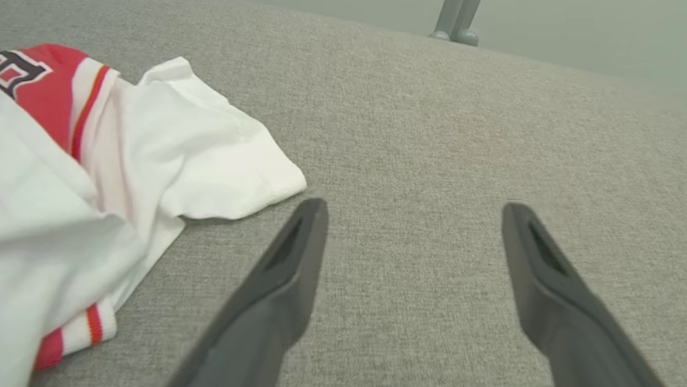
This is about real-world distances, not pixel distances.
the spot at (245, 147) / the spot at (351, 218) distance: 62 mm.
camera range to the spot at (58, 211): 133 mm.
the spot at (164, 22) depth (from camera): 300 mm.
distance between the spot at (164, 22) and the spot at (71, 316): 218 mm.
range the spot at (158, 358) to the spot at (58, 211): 59 mm.
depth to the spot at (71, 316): 147 mm.
